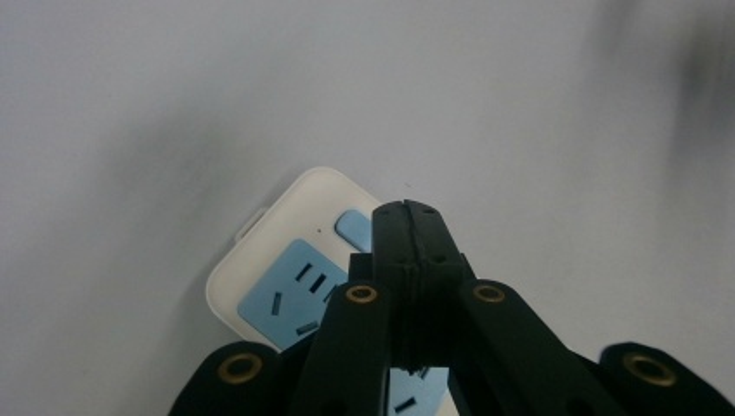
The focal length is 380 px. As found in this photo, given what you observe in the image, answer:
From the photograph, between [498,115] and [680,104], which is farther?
[680,104]

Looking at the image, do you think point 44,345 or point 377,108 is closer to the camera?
point 44,345

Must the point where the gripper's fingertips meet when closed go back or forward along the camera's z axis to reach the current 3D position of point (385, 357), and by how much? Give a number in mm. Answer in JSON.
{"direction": "back", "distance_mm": 57}

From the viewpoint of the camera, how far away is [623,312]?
18.7cm

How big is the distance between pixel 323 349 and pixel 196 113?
0.531ft

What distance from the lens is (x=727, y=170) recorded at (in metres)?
0.23

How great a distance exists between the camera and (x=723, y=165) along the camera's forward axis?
0.755 feet

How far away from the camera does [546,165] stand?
20.8 cm

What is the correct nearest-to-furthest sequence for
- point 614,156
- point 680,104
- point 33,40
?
1. point 33,40
2. point 614,156
3. point 680,104

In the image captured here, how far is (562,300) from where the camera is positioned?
183 mm

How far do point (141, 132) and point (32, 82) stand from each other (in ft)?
0.18

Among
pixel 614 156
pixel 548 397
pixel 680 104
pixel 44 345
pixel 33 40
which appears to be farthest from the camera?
pixel 680 104

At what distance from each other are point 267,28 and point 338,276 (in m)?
0.15

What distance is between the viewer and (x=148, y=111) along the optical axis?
17.8 centimetres

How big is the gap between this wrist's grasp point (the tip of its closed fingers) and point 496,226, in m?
0.10

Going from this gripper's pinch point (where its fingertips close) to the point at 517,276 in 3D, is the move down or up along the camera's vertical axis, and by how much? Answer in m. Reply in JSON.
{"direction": "down", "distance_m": 0.026}

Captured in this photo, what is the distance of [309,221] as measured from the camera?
145 millimetres

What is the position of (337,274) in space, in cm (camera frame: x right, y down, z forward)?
(-1.1, 2.4, 13.9)

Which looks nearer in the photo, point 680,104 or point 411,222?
point 411,222

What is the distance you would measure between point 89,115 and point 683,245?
31.2 cm

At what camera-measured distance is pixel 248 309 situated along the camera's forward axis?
0.427 feet

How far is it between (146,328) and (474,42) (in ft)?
0.75

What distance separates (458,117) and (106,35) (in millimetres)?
186

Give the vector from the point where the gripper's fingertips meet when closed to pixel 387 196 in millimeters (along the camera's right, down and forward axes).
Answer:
(0, -13, 72)

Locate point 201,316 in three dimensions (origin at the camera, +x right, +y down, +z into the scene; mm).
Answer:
(-68, 44, 154)

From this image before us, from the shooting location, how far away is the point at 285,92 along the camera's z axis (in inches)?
7.65

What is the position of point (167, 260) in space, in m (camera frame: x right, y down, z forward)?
(-0.085, 0.022, 0.159)
